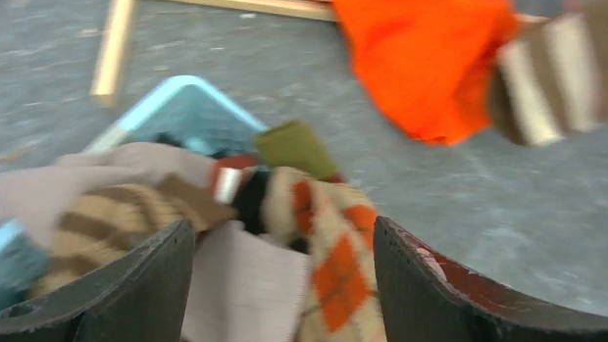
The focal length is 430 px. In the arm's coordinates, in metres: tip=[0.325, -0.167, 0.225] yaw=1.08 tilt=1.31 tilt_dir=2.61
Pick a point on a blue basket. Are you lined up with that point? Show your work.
Blue basket: at (184, 110)
Where the gripper would land if lowered straight down: (257, 279)
Error right in the picture ≈ -0.055 m
Error up in the picture ≈ 0.136 m
Picture right, in the arm's axes = (cos(yaw), sin(yaw)) = (cos(1.08), sin(1.08)) = (0.471, 0.882)
Picture up, in the arm's axes = (-sin(yaw), cos(yaw)) = (-0.882, 0.471)
Move = error right × picture right + error up × picture up = -0.055 × (0.471, 0.882) + 0.136 × (-0.882, 0.471) = (-0.146, 0.016) m
New position = tip + move = (0.325, -0.167) + (-0.146, 0.016) = (0.179, -0.151) m
Distance to move = √((-0.146)² + 0.016²) = 0.147 m
Lined up (within 0.02 m)? 0.147 ≥ 0.02, so no
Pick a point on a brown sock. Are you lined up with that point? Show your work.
Brown sock: at (597, 66)
Where the gripper would land if lowered straight down: (257, 279)
Error right in the picture ≈ 0.236 m
Error up in the picture ≈ 0.150 m
Picture right, in the arm's axes = (cos(yaw), sin(yaw)) = (cos(1.08), sin(1.08)) = (0.471, 0.882)
Picture up, in the arm's axes = (-sin(yaw), cos(yaw)) = (-0.882, 0.471)
Move = error right × picture right + error up × picture up = 0.236 × (0.471, 0.882) + 0.150 × (-0.882, 0.471) = (-0.021, 0.279) m
New position = tip + move = (0.325, -0.167) + (-0.021, 0.279) = (0.304, 0.112) m
Distance to move = √((-0.021)² + 0.279²) = 0.280 m
Lined up (within 0.02 m)? 0.280 ≥ 0.02, so no
